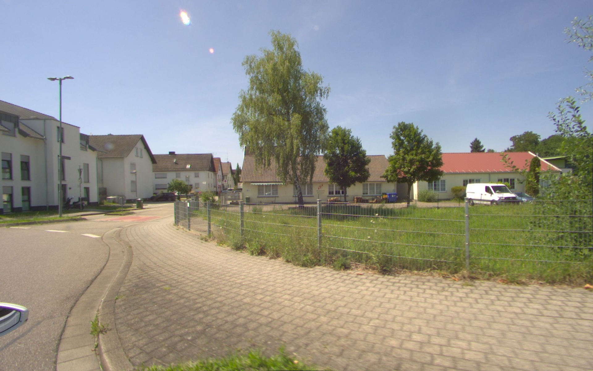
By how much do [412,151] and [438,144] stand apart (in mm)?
2548

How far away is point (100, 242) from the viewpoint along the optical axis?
9.19 metres

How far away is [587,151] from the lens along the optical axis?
5.03 m

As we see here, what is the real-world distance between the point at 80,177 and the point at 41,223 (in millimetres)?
21738

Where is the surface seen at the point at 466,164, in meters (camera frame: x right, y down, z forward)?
(24.39, -3.74, 43.70)

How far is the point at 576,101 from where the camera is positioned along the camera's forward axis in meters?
4.94

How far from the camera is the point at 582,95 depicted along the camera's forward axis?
19.1 feet

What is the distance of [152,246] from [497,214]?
22799 mm

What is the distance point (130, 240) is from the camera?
30.1 feet

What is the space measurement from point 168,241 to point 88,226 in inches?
315

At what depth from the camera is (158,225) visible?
13.9 m

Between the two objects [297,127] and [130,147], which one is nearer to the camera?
[297,127]

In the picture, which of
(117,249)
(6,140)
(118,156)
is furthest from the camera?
(118,156)

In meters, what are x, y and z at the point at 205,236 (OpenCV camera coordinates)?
(-2.95, 1.41, 9.75)

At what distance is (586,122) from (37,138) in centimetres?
3824

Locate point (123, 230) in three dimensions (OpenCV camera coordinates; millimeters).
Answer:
(-7027, 1530, 12276)

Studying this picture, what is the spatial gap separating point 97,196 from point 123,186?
740 centimetres

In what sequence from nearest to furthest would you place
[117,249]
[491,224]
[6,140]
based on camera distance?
[117,249] < [491,224] < [6,140]

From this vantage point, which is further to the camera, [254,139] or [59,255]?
[254,139]

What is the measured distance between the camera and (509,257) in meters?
8.64

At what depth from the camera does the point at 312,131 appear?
22.8m

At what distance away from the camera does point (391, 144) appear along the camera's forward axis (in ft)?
97.7

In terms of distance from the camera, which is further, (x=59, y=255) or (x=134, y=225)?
(x=134, y=225)
